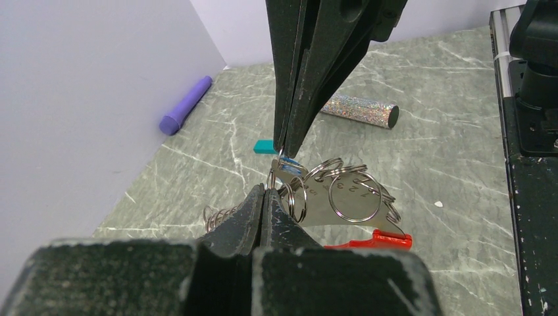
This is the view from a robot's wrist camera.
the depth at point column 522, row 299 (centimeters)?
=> ~27.2 centimetres
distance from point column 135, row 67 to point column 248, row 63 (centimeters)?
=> ~34.5 centimetres
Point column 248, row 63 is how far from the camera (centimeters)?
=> ~90.0 centimetres
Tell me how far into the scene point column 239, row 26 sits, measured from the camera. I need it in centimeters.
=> ~81.0 centimetres
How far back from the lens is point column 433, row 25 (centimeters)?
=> ~62.3 centimetres
